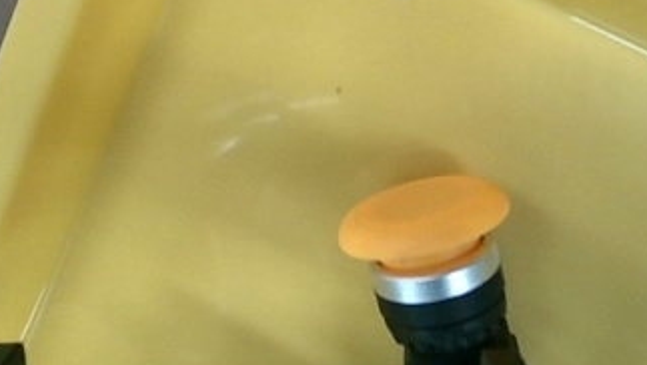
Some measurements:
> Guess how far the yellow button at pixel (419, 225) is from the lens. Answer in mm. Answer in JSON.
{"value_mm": 174}
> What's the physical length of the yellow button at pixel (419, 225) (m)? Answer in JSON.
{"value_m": 0.040}
